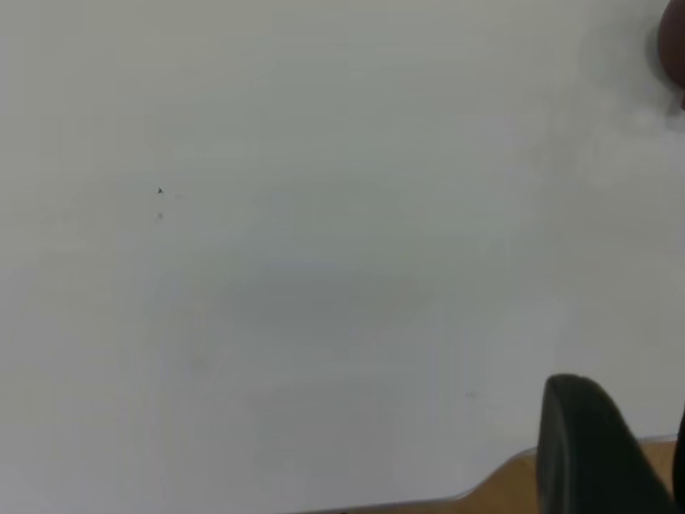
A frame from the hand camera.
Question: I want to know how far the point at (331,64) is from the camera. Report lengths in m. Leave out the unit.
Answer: 0.592

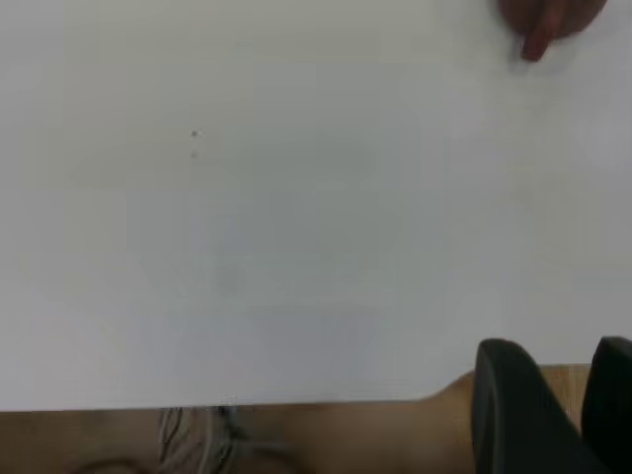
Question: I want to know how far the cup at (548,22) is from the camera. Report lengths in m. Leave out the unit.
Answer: 0.490

